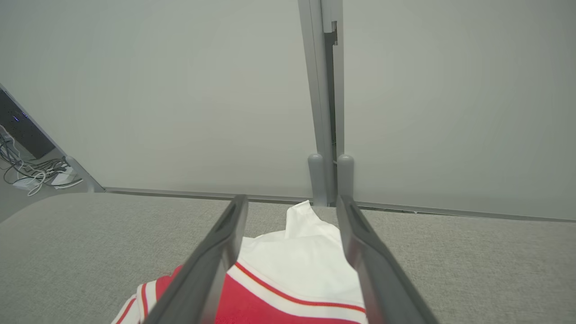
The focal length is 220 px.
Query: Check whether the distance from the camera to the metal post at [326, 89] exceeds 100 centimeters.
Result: no
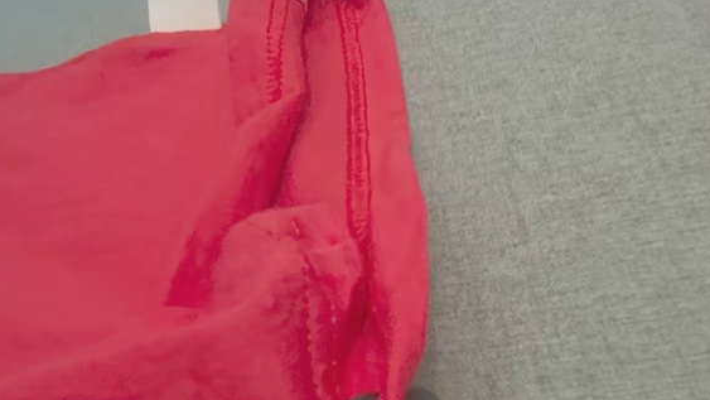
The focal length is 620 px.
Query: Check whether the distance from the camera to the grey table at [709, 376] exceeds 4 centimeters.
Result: yes
